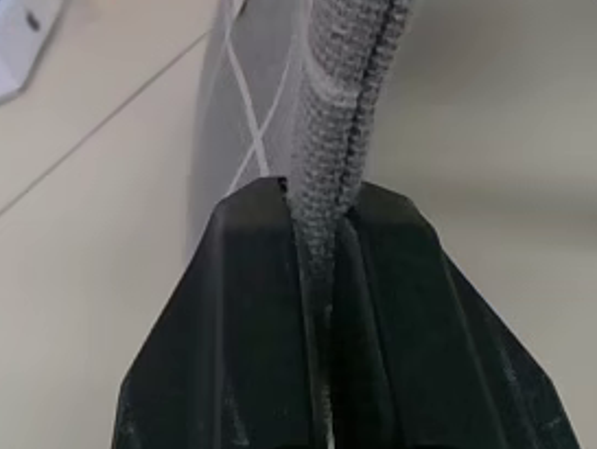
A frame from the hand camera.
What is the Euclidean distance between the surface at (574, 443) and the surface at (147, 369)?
Approximately 3.2cm.
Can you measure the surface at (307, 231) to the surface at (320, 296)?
Approximately 0.6cm.
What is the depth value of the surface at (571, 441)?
Approximately 6.6cm.
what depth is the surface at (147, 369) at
Approximately 6.9cm.
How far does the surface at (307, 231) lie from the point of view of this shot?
Approximately 8.1cm.
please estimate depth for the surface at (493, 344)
Approximately 7.0cm.
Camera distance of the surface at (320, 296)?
Approximately 8.1cm.
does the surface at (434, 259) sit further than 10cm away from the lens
No.
